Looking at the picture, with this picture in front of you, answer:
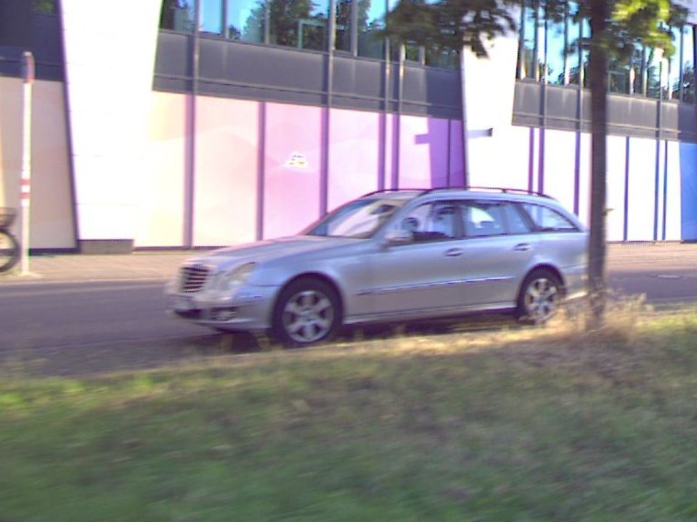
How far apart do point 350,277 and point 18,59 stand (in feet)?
38.6

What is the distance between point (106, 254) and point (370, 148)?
6489mm

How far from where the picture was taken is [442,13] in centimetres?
756

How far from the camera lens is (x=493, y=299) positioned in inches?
372

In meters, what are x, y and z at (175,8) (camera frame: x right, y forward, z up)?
(-7.65, 42.89, 11.07)

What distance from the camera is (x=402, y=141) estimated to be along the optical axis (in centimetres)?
2223

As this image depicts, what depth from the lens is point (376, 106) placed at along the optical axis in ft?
71.6

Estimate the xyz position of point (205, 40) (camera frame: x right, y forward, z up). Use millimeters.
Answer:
(-2902, 19694, 4449)

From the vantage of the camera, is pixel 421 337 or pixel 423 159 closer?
pixel 421 337

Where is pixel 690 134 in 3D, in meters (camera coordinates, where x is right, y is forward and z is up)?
(10.88, 27.68, 3.90)

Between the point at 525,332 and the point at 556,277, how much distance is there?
1.70 meters

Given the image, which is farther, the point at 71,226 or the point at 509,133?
the point at 509,133

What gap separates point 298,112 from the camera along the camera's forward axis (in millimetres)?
20826

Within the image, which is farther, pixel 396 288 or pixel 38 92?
pixel 38 92

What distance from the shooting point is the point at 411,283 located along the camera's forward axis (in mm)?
8873

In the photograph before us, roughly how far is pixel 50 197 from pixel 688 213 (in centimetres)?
1887

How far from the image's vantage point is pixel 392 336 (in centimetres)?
907

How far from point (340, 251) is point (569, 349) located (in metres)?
2.36

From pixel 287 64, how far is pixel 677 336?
14.3m

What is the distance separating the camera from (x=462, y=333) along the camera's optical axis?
8.52m

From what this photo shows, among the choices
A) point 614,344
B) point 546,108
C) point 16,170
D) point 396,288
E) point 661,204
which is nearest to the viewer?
point 614,344

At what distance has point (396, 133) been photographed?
871 inches

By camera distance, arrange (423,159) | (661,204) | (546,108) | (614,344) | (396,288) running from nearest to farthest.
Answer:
(614,344) → (396,288) → (423,159) → (546,108) → (661,204)
